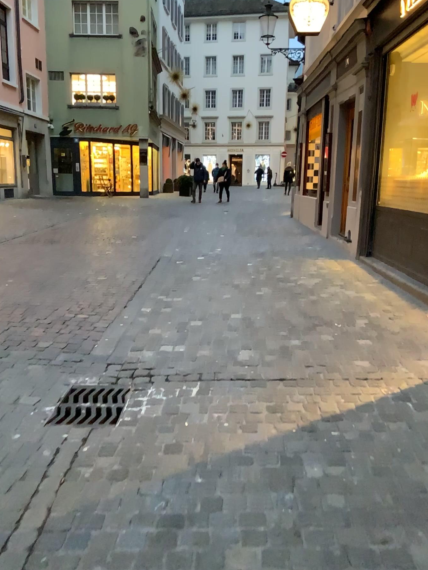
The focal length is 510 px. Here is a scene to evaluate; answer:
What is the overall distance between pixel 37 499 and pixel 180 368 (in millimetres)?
1435

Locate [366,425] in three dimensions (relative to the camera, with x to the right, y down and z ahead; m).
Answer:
(0.75, 0.69, 2.52)

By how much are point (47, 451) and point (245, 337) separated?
188 cm

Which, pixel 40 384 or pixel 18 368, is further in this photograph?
pixel 18 368

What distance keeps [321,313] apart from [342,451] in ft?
7.30

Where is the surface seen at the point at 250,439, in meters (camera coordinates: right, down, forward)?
(0.17, 0.73, 2.41)

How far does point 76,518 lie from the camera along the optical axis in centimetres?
188

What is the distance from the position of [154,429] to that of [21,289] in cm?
298

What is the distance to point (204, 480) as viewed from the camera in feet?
6.87

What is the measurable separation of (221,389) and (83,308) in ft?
6.67

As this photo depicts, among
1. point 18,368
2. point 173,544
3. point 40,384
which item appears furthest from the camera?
point 18,368

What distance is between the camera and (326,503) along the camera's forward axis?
195cm

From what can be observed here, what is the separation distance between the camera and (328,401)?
9.14 feet

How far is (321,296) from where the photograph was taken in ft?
16.3

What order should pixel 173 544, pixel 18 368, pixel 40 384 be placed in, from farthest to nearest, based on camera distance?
pixel 18 368 > pixel 40 384 > pixel 173 544

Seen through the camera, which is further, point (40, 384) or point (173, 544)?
point (40, 384)

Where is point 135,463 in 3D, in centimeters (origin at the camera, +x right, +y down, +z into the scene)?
(-34, 78, 222)

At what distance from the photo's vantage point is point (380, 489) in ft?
6.66

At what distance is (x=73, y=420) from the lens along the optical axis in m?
2.61

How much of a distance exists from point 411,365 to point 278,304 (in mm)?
1639

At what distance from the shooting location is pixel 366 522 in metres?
1.85

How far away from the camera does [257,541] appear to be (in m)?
1.75
